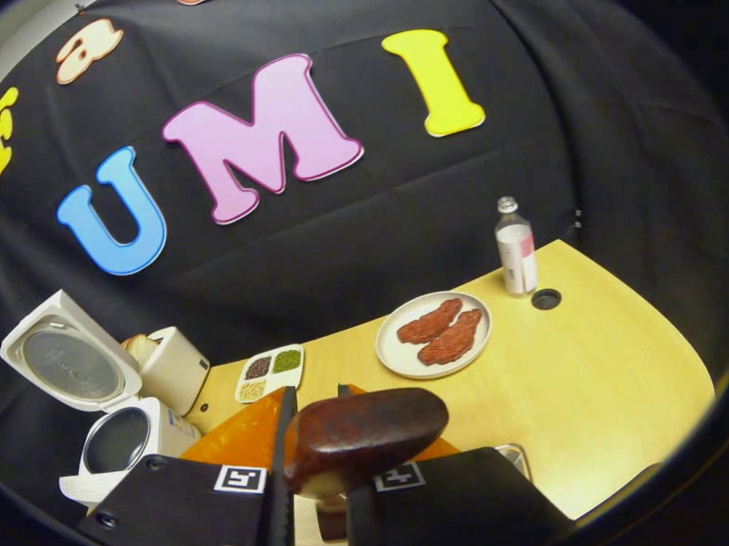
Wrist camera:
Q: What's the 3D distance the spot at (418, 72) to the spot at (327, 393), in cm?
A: Straight line: 73.9 cm.
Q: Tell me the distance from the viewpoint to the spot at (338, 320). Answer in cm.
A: 73.5 cm or so.
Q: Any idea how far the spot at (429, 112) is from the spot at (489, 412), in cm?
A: Around 62.2 cm.
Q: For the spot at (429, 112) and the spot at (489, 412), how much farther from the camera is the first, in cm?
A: Depth difference is 21.3 cm.
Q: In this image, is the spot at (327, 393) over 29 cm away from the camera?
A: yes
